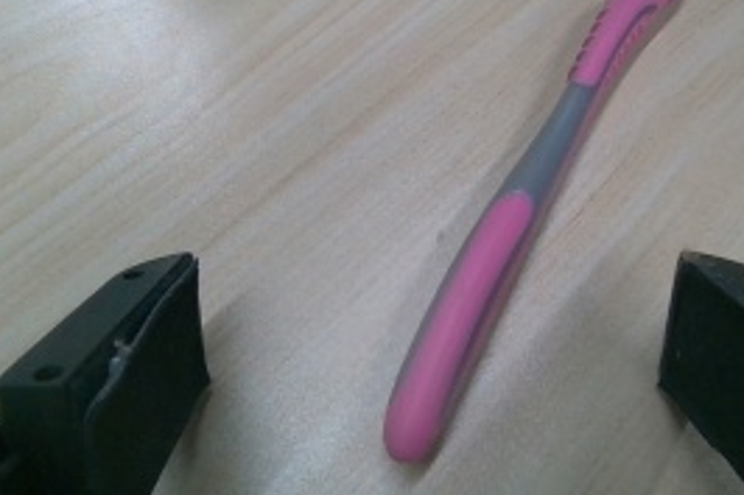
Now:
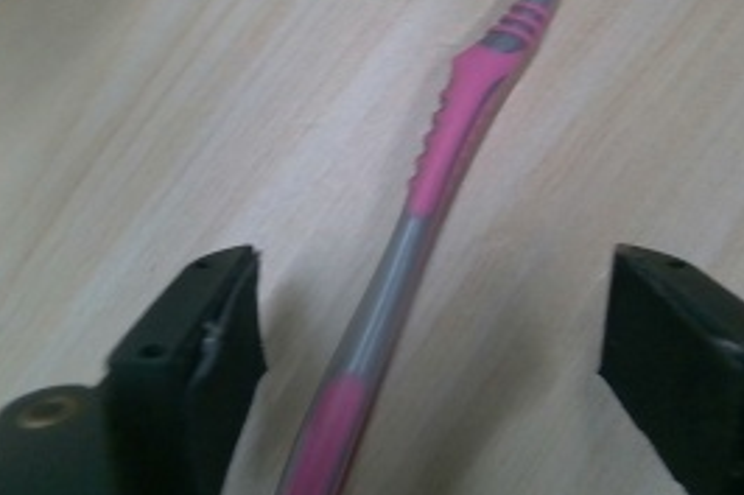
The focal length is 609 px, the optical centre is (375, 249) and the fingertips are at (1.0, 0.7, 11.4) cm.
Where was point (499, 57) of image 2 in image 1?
out of view
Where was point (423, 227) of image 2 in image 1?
[586, 102]
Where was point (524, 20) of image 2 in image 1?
out of view
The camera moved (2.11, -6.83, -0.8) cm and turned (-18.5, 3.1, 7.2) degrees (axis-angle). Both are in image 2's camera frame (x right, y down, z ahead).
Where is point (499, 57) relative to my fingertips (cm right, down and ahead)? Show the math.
In image 1: out of view, so can't triangulate
Depth by eye: about 12.5 cm
Right of the camera = (x - centre x) * depth / focal length = (499 - 375) * 12.5 / 609 = 2.5 cm
Down from the camera = (y - centre y) * depth / focal length = (57 - 249) * 12.5 / 609 = -3.9 cm
Offset = (right, down, depth) - fingertips = (2.5, -3.9, 12.5) - (1.0, 0.7, 11.4) = (1.5, -4.6, 1.1) cm
Is that point where the fingertips would close? no
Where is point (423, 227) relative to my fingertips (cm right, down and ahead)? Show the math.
In image 1: (586, 102)
Lens distortion: small
With the camera's turn undone = (586, 102) rotated by (18.5, -3.1, -7.2) degrees = (543, -156)
Disparity in y = -156 - 227 = -383 px
Pixels from centre = -156 - 249 = -405 px
Depth = (focal length * move down - pixels from centre * move ahead) / disparity = (609 * (-6.83) - (-405) * (-0.8)) / (-383) = (-4159.47 - 324) / (-383) = -4483.47 / (-383) = 11.7 cm
Right of the camera = (x - centre x) * depth / focal length = (423 - 375) * 11.7 / 609 = 0.9 cm
Down from the camera = (y - centre y) * depth / focal length = (227 - 249) * 11.7 / 609 = -0.4 cm
Offset = (right, down, depth) - fingertips = (0.9, -0.4, 11.7) - (1.0, 0.7, 11.4) = (-0.1, -1.1, 0.3) cm
Is that point where the fingertips would close? maybe
